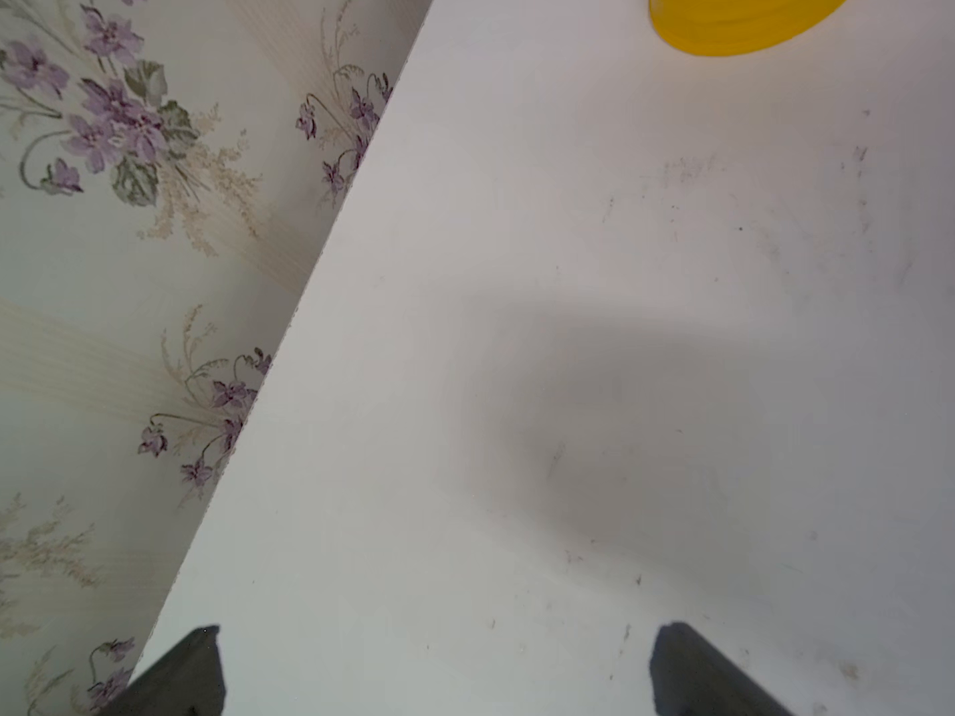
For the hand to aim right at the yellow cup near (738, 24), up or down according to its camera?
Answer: Looks like up.
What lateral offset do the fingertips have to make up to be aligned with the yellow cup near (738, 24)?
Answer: 0.133 meters right.
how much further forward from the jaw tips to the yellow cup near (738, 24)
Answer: The yellow cup near (738, 24): 0.188 meters.
